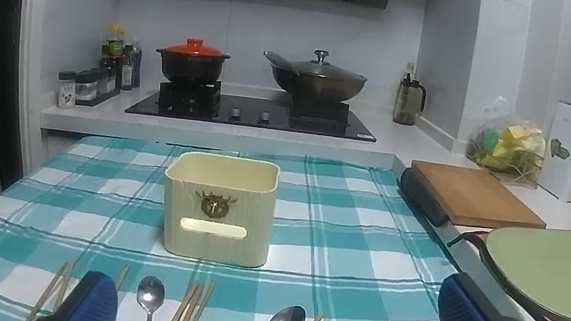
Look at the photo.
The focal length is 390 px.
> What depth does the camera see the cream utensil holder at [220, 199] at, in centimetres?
Approximately 52.6 cm
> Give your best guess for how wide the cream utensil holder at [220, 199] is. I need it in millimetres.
Approximately 157 mm
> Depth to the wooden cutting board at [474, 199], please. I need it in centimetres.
Approximately 70.3 cm
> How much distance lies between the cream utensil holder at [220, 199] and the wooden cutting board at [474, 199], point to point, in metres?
Approximately 0.502 m
